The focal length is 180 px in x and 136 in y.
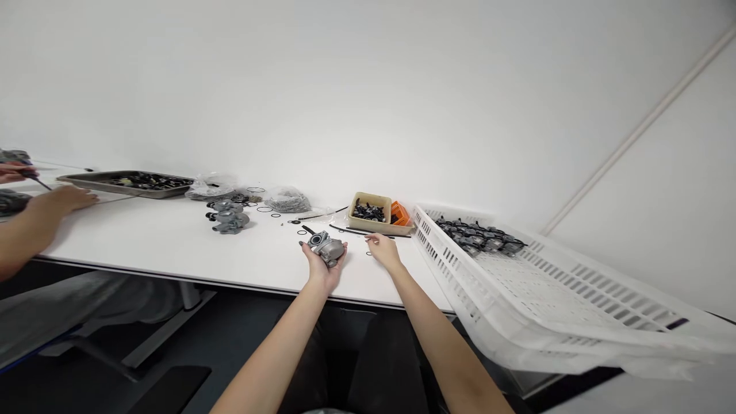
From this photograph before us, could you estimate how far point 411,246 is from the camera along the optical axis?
25.94 inches

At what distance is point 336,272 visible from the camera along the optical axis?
0.394m

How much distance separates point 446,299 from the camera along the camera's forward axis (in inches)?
15.76

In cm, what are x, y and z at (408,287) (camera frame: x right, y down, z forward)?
(7.9, 20.2, 33.6)

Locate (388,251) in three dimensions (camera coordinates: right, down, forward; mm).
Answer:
(48, 134, 398)

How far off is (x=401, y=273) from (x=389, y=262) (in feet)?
0.117

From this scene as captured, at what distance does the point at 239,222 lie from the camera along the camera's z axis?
0.504 metres

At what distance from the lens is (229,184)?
0.683 m

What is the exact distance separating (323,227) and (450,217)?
1.868ft

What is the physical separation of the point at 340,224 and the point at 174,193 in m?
0.607

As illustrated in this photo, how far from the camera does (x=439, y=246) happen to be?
0.509m

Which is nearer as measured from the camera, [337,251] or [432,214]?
[337,251]

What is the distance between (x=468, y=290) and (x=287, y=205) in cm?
63.3

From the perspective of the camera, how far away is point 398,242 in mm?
728

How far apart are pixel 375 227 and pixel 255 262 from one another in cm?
38.4

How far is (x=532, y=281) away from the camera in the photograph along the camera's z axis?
1.787 ft

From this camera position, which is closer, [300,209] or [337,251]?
[337,251]

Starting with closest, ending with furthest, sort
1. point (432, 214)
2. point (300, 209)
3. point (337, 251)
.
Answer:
point (337, 251), point (300, 209), point (432, 214)

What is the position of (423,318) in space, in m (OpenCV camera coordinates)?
(0.093, 0.244, 0.293)

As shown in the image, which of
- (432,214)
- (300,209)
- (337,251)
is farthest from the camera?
(432,214)

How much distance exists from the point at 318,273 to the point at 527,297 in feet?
1.795

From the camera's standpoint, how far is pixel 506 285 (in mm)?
496
